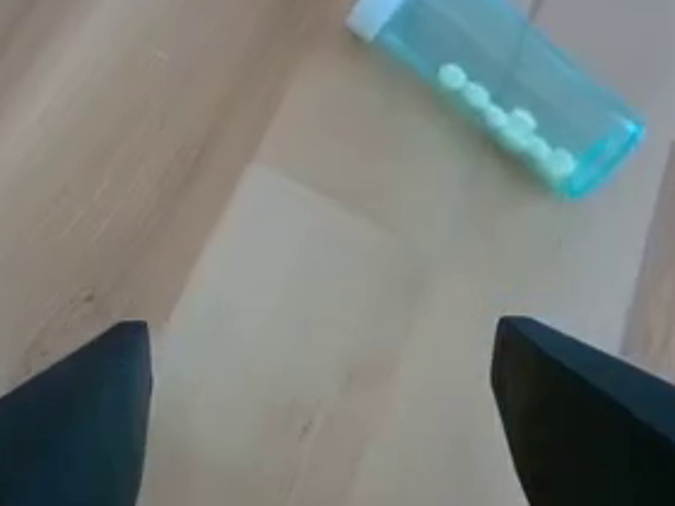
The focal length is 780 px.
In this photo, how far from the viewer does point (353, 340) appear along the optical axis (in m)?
0.16

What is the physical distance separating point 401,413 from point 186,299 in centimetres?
4.7

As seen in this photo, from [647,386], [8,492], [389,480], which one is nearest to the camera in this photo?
[8,492]

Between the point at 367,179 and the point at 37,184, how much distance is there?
0.07m

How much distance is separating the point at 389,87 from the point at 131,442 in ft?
0.36

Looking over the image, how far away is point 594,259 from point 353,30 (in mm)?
74

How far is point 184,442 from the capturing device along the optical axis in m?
0.14

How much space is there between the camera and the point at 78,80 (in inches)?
6.04

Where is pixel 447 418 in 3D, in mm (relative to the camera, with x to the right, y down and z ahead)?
(21, 32, 158)

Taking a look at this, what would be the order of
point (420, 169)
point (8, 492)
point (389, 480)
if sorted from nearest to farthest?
point (8, 492) → point (389, 480) → point (420, 169)

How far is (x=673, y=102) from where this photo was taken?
20.1cm

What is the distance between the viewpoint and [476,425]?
0.522 feet

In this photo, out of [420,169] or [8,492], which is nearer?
[8,492]

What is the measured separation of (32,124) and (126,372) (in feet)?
0.26

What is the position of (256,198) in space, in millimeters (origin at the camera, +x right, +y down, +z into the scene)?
(-17, -11, 158)

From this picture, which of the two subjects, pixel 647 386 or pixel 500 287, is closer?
pixel 647 386

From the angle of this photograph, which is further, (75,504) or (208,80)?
(208,80)

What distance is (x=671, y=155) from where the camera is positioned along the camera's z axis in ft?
0.64

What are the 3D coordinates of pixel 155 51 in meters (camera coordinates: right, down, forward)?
(-0.039, -0.043, 0.161)

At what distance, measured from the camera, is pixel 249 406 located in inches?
5.74

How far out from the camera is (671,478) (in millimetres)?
72

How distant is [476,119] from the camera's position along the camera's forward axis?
18.0cm

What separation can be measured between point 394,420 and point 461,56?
83 mm
